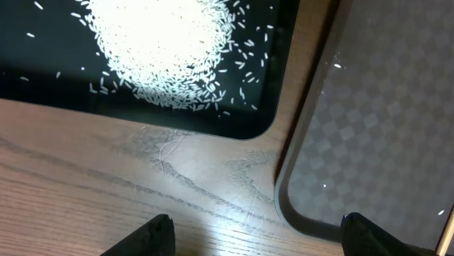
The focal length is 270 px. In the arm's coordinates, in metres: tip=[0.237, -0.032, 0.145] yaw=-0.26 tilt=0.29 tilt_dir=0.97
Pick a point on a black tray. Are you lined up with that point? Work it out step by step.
Black tray: pixel (61, 50)
Where the gripper would land: (239, 144)
Error right in the picture: about -0.145 m
Error up in the picture: about 0.075 m
Picture right, in the arm's axes = (cos(yaw), sin(yaw)) = (cos(-0.26), sin(-0.26)) = (0.966, -0.257)
Picture up, in the arm's axes = (-sin(yaw), cos(yaw)) = (0.257, 0.966)
Move = error right * picture right + error up * picture up = -0.145 * (0.966, -0.257) + 0.075 * (0.257, 0.966) = (-0.121, 0.110) m
New position = tip + move = (0.237, -0.032) + (-0.121, 0.110) = (0.116, 0.078) m
Length of the move = sqrt((-0.121)^2 + 0.110^2) = 0.164 m
Lined up (within 0.02 m)? 0.164 >= 0.02, so no
